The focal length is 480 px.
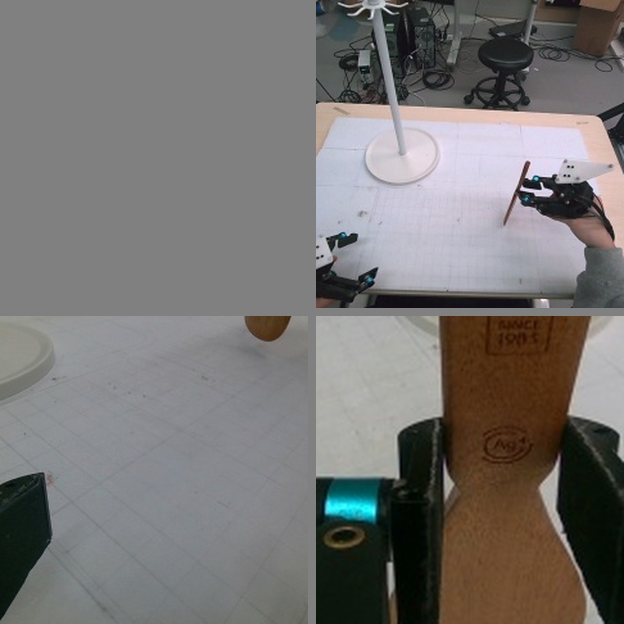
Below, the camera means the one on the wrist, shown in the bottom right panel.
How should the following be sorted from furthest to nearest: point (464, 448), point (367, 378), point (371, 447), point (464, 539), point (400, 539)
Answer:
point (367, 378) → point (371, 447) → point (464, 539) → point (464, 448) → point (400, 539)

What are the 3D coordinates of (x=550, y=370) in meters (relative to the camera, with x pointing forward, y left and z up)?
(0.092, -0.015, 0.019)

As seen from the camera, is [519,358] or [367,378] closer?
[519,358]

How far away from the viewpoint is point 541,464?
113 mm

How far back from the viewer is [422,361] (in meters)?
0.37

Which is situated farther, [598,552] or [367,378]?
[367,378]

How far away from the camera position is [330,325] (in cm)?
39.5

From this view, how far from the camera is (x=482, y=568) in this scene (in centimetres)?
13.8

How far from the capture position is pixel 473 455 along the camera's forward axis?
107 mm

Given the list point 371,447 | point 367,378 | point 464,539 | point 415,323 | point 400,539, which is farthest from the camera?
point 415,323

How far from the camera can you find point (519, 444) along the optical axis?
0.11m

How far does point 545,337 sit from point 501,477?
1.53 inches

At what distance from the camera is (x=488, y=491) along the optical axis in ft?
0.39

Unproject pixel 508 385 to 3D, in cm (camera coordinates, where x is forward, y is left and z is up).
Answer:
(9.3, -0.7, 1.7)

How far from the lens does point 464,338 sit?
0.09 metres

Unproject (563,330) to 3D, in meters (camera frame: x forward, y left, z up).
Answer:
(0.086, -0.017, 0.026)

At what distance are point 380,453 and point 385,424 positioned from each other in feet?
0.09

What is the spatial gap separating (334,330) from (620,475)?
0.36m

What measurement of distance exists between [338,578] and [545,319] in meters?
0.06

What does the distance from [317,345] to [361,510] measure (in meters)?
0.33

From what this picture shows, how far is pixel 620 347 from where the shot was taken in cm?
39.0

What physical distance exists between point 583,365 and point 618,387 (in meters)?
0.03
